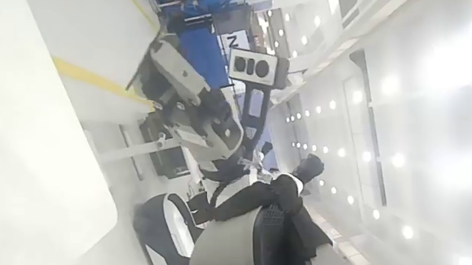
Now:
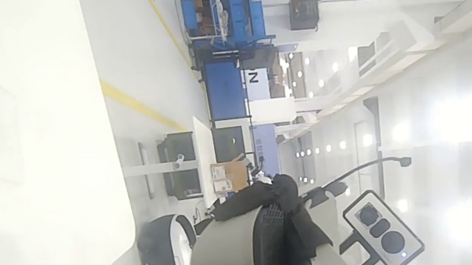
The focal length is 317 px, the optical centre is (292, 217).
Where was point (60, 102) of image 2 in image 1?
[19, 97]
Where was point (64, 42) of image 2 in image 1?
[13, 36]
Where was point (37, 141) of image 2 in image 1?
[2, 138]
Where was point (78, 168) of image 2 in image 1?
[48, 158]
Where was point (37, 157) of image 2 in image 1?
[5, 152]
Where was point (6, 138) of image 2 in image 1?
out of view
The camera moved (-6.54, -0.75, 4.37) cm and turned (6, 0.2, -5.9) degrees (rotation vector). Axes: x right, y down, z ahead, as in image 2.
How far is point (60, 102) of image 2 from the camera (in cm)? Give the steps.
In image 1: (19, 97)
Lens distortion: small
With the camera's turn undone = (19, 97) rotated by (-6, -0.2, 5.9) degrees = (39, 107)
Disparity in x = 39 − 60 = -21 px
Pixels from centre = 39 − 292 = -253 px
Depth = (focal length × move right − pixels from centre × move ahead) / disparity = (317 × (-6.54) − (-253) × 4.37) / (-21) = (-2073.18 − (-1105.61)) / (-21) = -967.57 / (-21) = 46.1 cm
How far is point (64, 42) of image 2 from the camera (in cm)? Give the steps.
In image 1: (13, 36)
Lens distortion: small
With the camera's turn undone = (13, 36) rotated by (-6, -0.2, 5.9) degrees = (44, 52)
Disparity in x = 44 − 64 = -20 px
Pixels from centre = 44 − 292 = -248 px
Depth = (focal length × move right − pixels from centre × move ahead) / disparity = (317 × (-6.54) − (-248) × 4.37) / (-20) = (-2073.18 − (-1083.76)) / (-20) = -989.42 / (-20) = 49.5 cm
